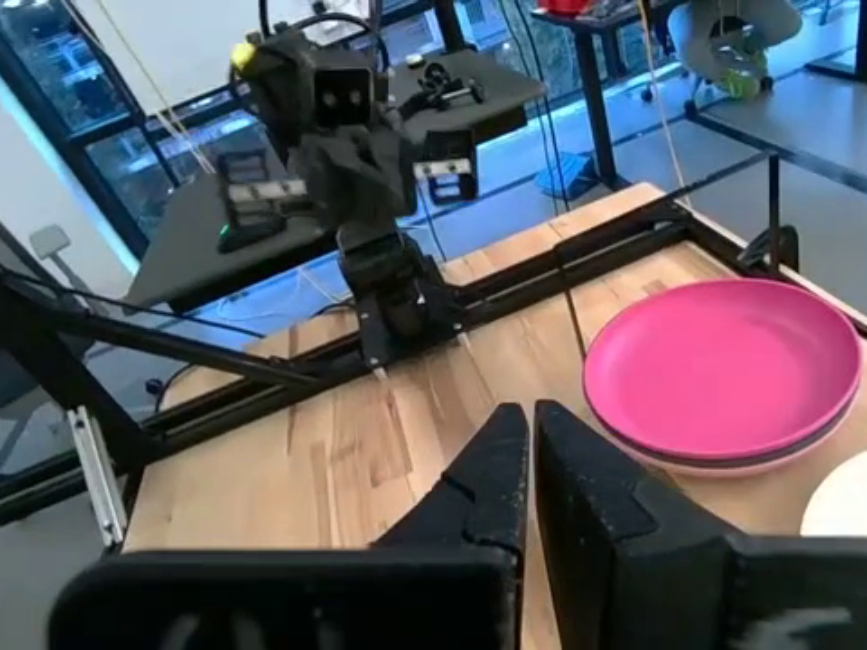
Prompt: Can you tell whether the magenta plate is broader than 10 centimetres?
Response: yes

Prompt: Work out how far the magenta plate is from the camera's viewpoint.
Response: 46.5 centimetres

